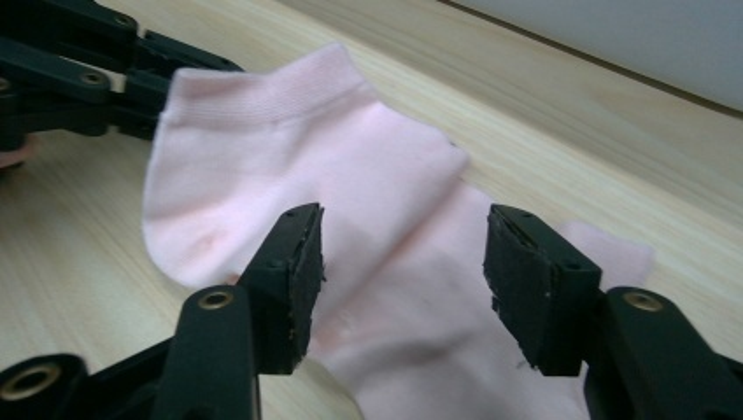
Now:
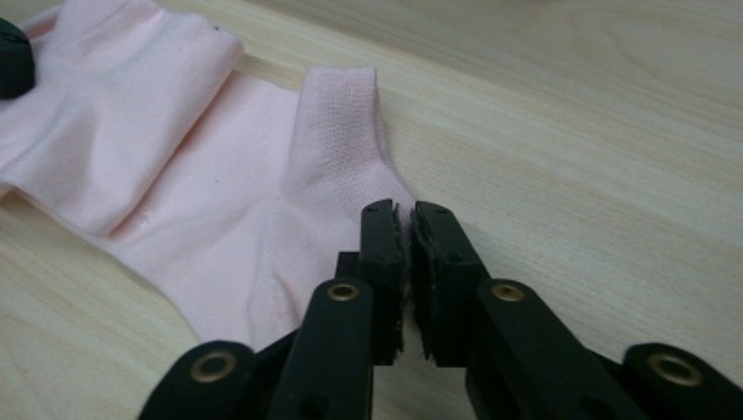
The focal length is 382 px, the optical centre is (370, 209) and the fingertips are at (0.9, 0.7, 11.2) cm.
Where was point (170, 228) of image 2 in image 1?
[373, 341]
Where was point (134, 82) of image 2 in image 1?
[364, 178]
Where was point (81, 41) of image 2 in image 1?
[305, 119]
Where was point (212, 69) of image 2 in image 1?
[443, 181]
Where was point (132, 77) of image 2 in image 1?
[362, 172]
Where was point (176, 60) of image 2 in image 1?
[412, 167]
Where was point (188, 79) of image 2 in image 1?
[420, 187]
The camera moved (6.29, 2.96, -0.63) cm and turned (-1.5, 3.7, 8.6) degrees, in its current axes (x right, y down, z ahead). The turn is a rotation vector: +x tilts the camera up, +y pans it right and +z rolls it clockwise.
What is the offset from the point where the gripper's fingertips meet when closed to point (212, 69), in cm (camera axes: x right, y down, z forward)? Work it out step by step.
Same point in image 1: (443, 181)
Lens distortion: small
With the camera's turn undone = (443, 181) rotated by (1.5, -3.7, -8.6) degrees = (412, 163)
Disparity in x = 412 - 212 = 200 px
Pixels from centre = 412 - 370 = 42 px
Depth = (focal length * move right - pixels from centre * move ahead) / disparity = (382 * 6.29 - 42 * (-0.63)) / 200 = (2402.78 - (-26.46)) / 200 = 2429.24 / 200 = 12.1 cm
Right of the camera = (x - centre x) * depth / focal length = (212 - 370) * 12.1 / 382 = -5.0 cm
Down from the camera = (y - centre y) * depth / focal length = (69 - 209) * 12.1 / 382 = -4.4 cm
Offset = (right, down, depth) - fingertips = (-5.0, -4.4, 12.1) - (0.9, 0.7, 11.2) = (-5.9, -5.1, 0.9) cm
Between the fingers? no
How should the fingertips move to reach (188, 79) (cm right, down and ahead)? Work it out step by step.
Same point in image 1: (420, 187)
Lens distortion: small
With the camera's turn undone = (420, 187) rotated by (1.5, -3.7, -8.6) degrees = (391, 172)
Disparity in x = 391 - 188 = 203 px
Pixels from centre = 391 - 370 = 21 px
Depth = (focal length * move right - pixels from centre * move ahead) / disparity = (382 * 6.29 - 21 * (-0.63)) / 203 = (2402.78 - (-13.23)) / 203 = 2416.01 / 203 = 11.9 cm
Right of the camera = (x - centre x) * depth / focal length = (188 - 370) * 11.9 / 382 = -5.7 cm
Down from the camera = (y - centre y) * depth / focal length = (79 - 209) * 11.9 / 382 = -4.0 cm
Offset = (right, down, depth) - fingertips = (-5.7, -4.0, 11.9) - (0.9, 0.7, 11.2) = (-6.6, -4.7, 0.7) cm
Between the fingers? no
